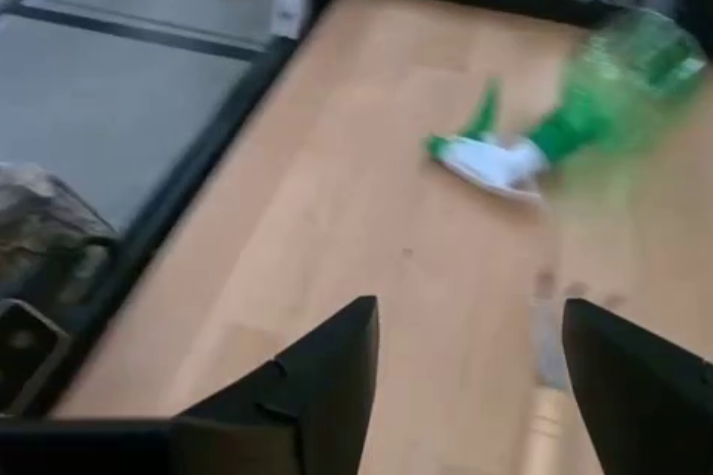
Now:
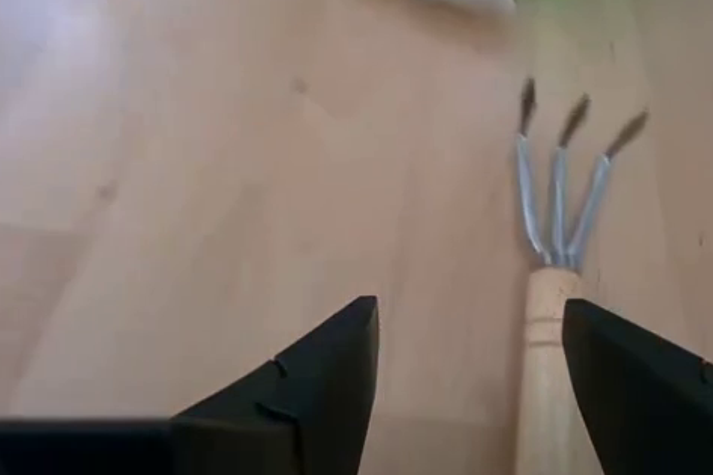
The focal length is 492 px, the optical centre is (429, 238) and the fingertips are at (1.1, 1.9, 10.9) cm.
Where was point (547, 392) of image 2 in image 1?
[540, 462]
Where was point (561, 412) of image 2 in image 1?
[547, 474]
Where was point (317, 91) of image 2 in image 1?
[417, 256]
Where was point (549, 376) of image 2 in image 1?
[541, 453]
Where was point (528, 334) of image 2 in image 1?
[531, 424]
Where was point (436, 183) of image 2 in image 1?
[484, 327]
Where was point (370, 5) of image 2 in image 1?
[457, 199]
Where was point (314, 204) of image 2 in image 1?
[410, 331]
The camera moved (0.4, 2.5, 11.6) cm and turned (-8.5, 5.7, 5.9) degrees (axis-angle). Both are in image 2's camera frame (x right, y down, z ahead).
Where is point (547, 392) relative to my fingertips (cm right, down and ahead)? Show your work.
In image 1: (540, 462)
Lens distortion: small
Corrected for the turn = (540, 462) rotated by (8.5, -5.7, -5.9) degrees = (502, 367)
Shift in x = 502 − 547 = -45 px
Pixels from centre = 502 − 429 = 73 px
Depth = (focal length × move right − pixels from centre × move ahead) / shift = (492 × 0.4 − 73 × 11.6) / (-45) = (196.8 − 846.8) / (-45) = -650 / (-45) = 14.4 cm
Right of the camera = (x − centre x) × depth / focal length = (547 − 429) × 14.4 / 492 = 3.5 cm
Down from the camera = (y − centre y) × depth / focal length = (392 − 238) × 14.4 / 492 = 4.5 cm
From the fingertips = (right, down, depth) − fingertips = (3.5, 4.5, 14.4) − (1.1, 1.9, 10.9) = (2.4, 2.6, 3.5) cm
Between the fingers? no
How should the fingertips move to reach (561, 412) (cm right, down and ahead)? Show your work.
In image 1: (547, 474)
Lens distortion: small
Corrected for the turn = (547, 474) rotated by (8.5, -5.7, -5.9) degrees = (509, 376)
Shift in x = 509 − 561 = -52 px
Pixels from centre = 509 − 429 = 80 px
Depth = (focal length × move right − pixels from centre × move ahead) / shift = (492 × 0.4 − 80 × 11.6) / (-52) = (196.8 − 928) / (-52) = -731.2 / (-52) = 14.1 cm
Right of the camera = (x − centre x) × depth / focal length = (561 − 429) × 14.1 / 492 = 3.8 cm
Down from the camera = (y − centre y) × depth / focal length = (412 − 238) × 14.1 / 492 = 5.0 cm
From the fingertips = (right, down, depth) − fingertips = (3.8, 5.0, 14.1) − (1.1, 1.9, 10.9) = (2.7, 3.1, 3.2) cm
Between the fingers? no
